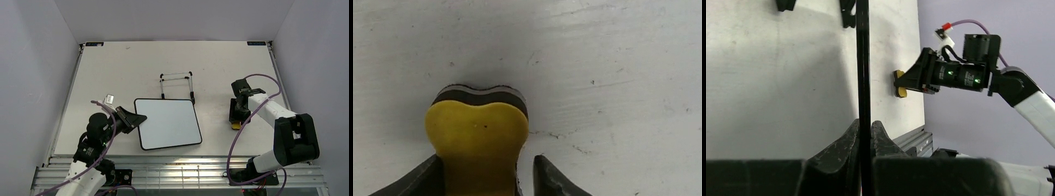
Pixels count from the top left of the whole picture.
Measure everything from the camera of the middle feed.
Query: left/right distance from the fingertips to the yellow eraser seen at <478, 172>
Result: 4mm left
